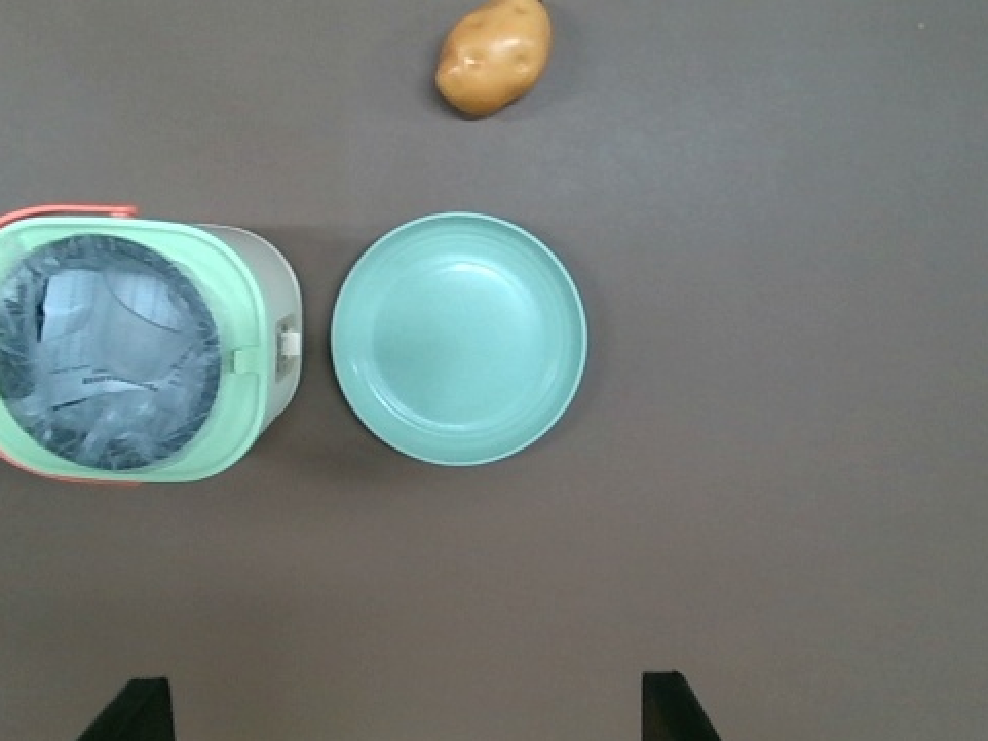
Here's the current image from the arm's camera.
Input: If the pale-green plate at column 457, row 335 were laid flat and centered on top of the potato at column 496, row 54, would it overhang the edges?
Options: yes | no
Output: yes
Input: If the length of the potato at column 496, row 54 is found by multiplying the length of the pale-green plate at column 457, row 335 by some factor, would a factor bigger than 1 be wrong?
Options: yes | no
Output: yes
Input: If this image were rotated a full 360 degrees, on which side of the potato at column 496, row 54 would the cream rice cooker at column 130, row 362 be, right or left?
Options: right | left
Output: left
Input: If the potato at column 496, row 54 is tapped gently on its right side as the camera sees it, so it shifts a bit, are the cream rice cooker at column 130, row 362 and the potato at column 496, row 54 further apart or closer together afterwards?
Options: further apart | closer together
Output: closer together
